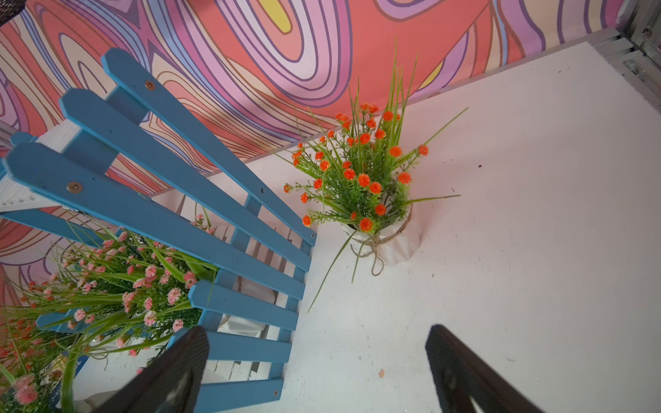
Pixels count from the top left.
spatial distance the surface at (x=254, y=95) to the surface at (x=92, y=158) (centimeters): 37.9
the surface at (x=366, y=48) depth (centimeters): 39.0
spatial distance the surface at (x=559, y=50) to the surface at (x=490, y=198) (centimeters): 25.2
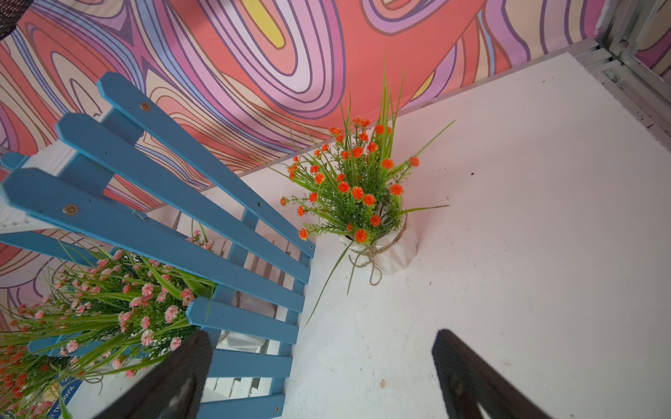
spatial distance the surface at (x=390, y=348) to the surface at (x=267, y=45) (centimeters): 45.7
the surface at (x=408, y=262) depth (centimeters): 29.7
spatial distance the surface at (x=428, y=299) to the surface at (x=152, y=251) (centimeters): 27.9
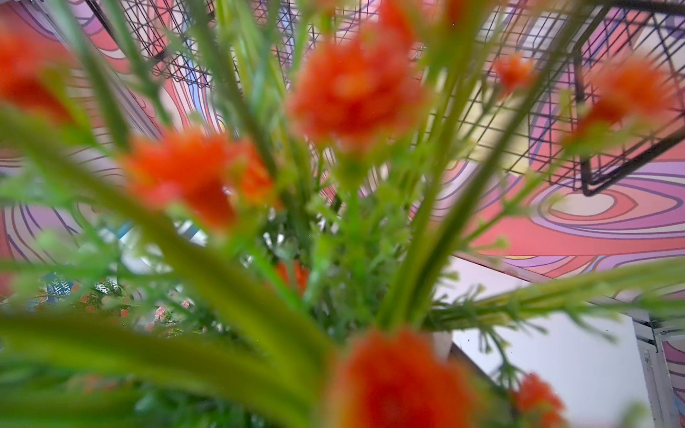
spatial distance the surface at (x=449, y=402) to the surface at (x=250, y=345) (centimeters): 5.4
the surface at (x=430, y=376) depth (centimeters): 6.4
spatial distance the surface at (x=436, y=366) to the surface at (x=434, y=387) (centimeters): 0.5
